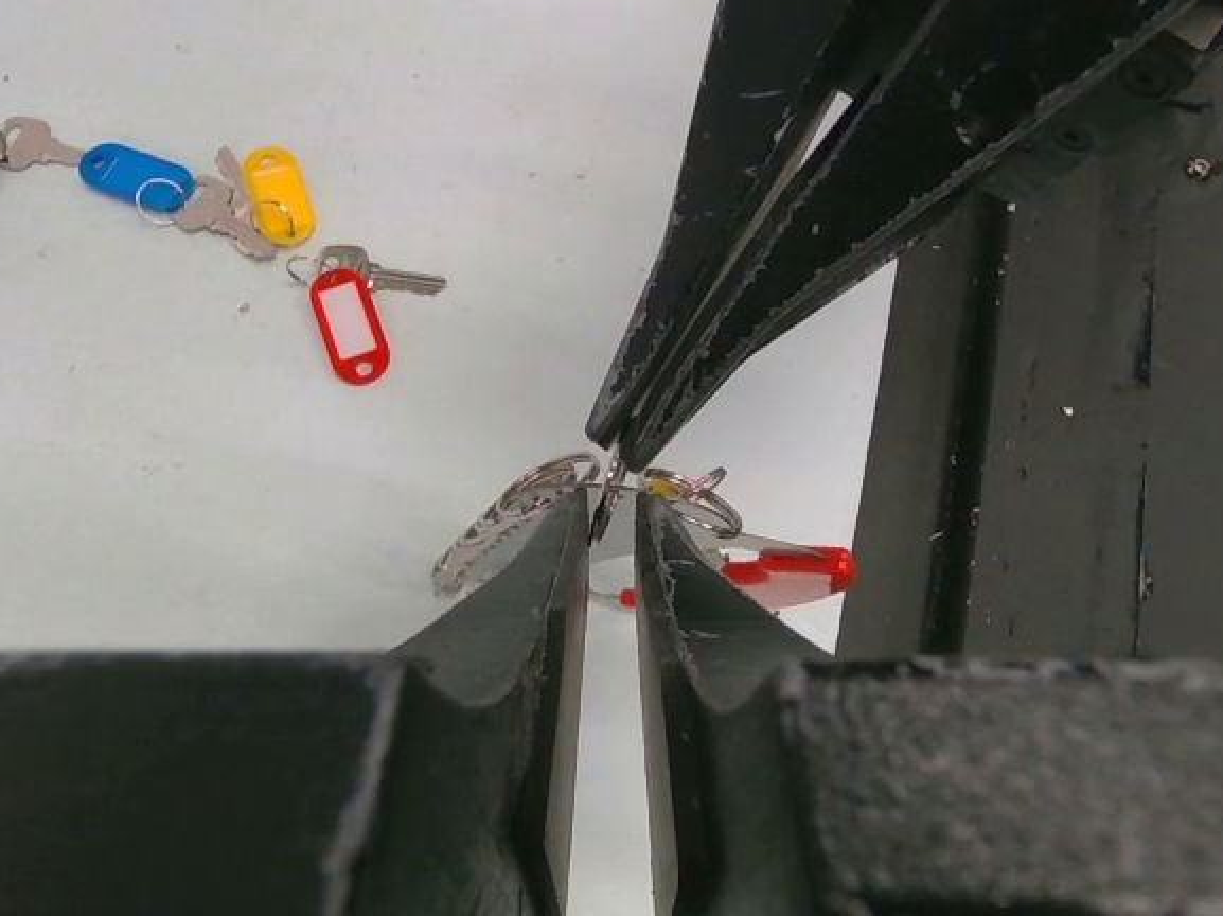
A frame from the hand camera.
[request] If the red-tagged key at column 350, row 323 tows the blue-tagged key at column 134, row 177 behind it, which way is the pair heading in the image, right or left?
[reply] Right.
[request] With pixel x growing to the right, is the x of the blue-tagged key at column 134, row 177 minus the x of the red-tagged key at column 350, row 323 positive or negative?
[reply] Negative.
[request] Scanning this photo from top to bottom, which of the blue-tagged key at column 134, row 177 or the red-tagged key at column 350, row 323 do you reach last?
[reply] The red-tagged key.
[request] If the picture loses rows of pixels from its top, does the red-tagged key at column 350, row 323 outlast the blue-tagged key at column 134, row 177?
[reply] Yes.
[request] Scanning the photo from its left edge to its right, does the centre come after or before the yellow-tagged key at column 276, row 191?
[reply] After.
